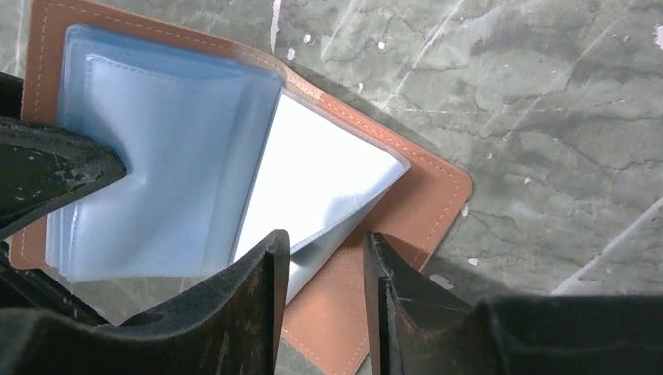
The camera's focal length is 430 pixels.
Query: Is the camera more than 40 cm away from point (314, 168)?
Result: no
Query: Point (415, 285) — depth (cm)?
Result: around 9.2 cm
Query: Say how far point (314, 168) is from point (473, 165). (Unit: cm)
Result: around 5.5 cm
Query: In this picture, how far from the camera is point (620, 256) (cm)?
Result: around 11.6 cm
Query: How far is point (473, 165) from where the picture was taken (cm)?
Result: around 13.2 cm
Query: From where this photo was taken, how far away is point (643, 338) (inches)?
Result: around 1.2 in
